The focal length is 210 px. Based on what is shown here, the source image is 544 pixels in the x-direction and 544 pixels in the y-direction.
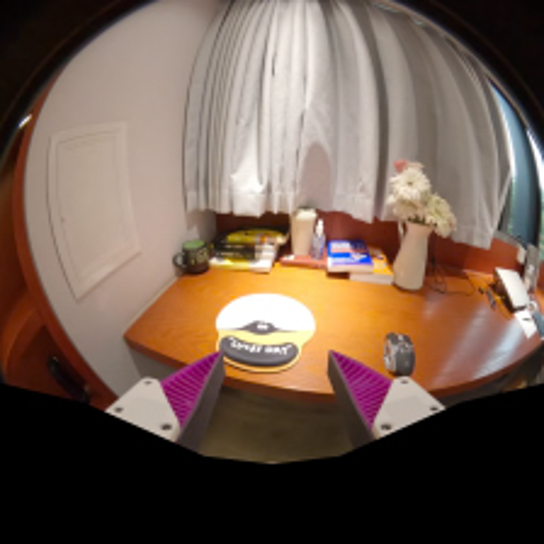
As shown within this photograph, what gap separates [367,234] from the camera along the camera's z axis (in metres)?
0.771

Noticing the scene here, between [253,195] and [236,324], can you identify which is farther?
[253,195]

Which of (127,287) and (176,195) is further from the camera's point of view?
(176,195)

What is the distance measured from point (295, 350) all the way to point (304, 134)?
0.566m

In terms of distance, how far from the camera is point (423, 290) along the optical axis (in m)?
0.581

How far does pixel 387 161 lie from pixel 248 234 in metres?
0.554

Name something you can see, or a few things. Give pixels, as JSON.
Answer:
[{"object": "light framed panel", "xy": [93, 207]}]

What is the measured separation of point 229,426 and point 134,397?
105.0 centimetres

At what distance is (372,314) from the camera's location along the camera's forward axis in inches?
19.74

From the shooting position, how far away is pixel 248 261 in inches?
28.26

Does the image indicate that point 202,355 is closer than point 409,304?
Yes

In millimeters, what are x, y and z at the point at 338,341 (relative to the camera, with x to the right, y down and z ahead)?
(146, 153, 434)

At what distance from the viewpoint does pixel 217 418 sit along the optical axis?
0.867 metres

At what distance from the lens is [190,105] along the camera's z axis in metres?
0.501

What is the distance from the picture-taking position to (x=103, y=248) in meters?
0.364

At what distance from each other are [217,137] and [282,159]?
0.226 m

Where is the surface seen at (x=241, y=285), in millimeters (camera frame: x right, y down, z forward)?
(-93, 42, 637)

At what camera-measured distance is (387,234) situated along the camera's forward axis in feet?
2.460
